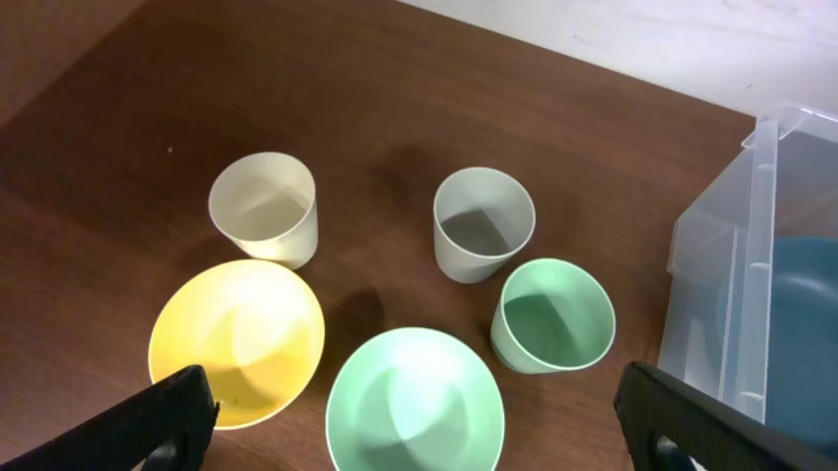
Input: to reach the container at (769, 202) do the jaws go right? Return a boolean.
Output: True
Input: what's the side-to-side gap from the fingers to the yellow bowl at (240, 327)
I need it in cm. Just the number. Positive means right.
Output: -14.7
Input: Along the direction of approach, how far does the yellow bowl lie ahead of the tips (cm)? Just the number.
Output: 20.8
Input: Please tell me the depth of the container at (769, 202) as seen from the camera. I need it in cm. Just the number.
Output: 25.8
